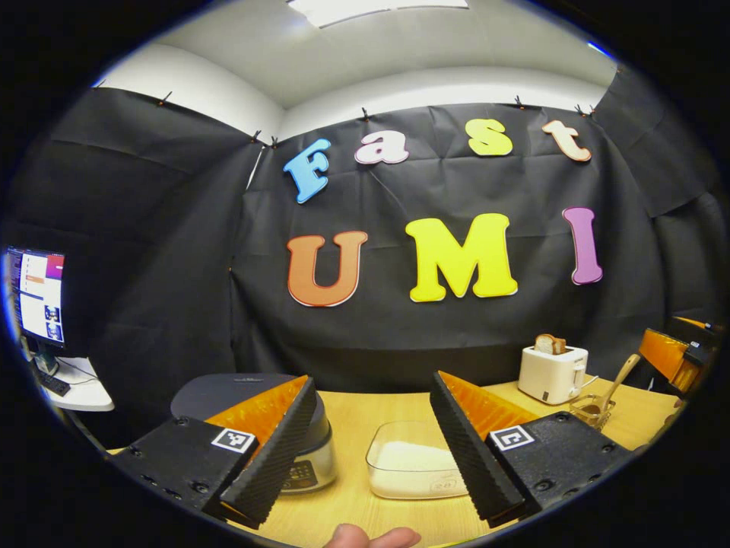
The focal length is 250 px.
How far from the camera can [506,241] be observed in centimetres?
62.6

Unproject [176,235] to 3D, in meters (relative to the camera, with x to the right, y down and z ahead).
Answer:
(-0.744, -0.172, 0.726)

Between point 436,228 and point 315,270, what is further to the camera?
point 315,270

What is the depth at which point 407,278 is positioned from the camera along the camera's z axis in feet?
2.38

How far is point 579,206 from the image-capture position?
52.8 centimetres

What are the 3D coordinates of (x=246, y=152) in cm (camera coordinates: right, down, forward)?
(-62.3, -71.2, 99.7)

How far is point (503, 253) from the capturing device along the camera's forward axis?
62.5 cm

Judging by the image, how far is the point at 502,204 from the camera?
642 millimetres

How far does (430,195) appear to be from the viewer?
73.5cm

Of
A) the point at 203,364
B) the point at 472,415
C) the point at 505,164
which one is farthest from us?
the point at 203,364

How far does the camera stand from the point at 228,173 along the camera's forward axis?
0.92 meters

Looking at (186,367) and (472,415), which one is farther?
(186,367)

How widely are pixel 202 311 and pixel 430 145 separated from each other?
1132mm

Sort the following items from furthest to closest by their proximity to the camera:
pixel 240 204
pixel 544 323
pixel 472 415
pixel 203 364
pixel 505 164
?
pixel 240 204
pixel 203 364
pixel 505 164
pixel 544 323
pixel 472 415

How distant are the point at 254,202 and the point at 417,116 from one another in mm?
857

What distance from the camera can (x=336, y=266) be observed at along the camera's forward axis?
0.81 m

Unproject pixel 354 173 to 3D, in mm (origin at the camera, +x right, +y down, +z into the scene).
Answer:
(-45, -450, 875)

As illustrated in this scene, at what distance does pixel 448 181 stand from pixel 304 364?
86.8 cm

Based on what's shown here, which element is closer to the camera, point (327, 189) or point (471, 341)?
point (471, 341)

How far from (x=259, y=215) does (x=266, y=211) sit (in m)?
0.04

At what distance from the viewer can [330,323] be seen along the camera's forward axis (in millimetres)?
766

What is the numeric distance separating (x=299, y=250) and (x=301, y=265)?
0.07 m

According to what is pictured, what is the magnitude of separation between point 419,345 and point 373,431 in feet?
1.06
